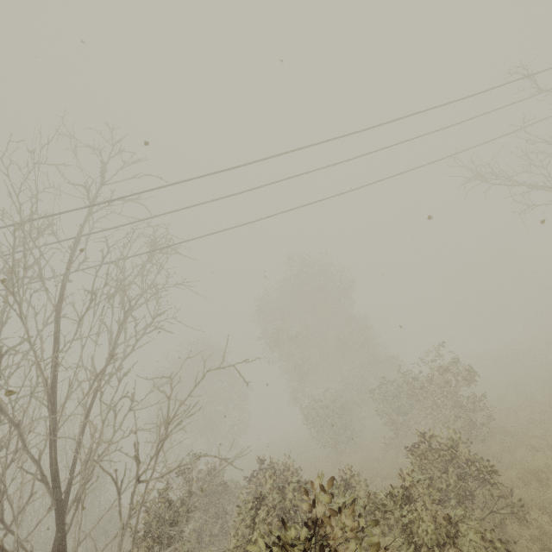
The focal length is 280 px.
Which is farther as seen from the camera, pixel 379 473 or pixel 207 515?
pixel 379 473

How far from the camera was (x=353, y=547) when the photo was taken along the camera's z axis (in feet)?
10.6

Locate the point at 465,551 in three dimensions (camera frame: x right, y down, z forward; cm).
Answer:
(304, 443, 444)

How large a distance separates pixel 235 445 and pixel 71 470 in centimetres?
3250

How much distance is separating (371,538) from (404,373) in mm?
12081

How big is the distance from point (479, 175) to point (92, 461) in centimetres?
1755

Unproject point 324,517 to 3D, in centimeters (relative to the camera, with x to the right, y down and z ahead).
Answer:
(56, 276, 316)

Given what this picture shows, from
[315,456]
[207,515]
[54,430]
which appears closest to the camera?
[54,430]

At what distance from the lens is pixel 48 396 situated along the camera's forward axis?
5625 mm

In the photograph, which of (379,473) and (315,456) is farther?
(315,456)

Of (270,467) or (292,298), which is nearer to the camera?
(270,467)

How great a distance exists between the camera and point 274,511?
20.4 ft

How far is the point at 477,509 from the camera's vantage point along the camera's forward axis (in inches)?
253

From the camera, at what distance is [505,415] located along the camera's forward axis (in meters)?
13.4

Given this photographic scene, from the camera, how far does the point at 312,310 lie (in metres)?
30.1

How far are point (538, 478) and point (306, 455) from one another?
16.7 meters

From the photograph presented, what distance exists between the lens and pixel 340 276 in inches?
1222

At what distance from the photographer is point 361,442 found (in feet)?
60.7

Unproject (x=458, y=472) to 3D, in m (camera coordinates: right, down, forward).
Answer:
(4.62, 4.97, 6.98)

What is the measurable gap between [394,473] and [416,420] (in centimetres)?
480

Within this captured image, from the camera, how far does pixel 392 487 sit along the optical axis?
214 inches

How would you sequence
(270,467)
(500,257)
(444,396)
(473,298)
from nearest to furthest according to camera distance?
(270,467)
(444,396)
(500,257)
(473,298)
